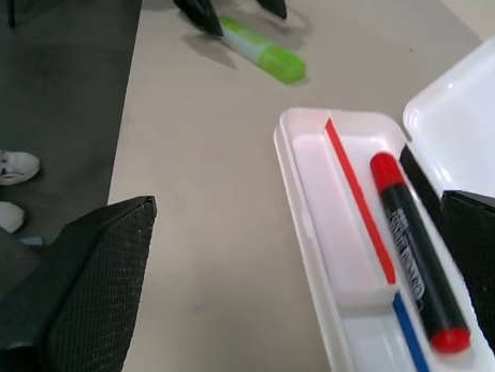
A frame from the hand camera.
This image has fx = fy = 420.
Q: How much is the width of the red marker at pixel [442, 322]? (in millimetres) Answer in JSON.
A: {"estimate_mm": 18}
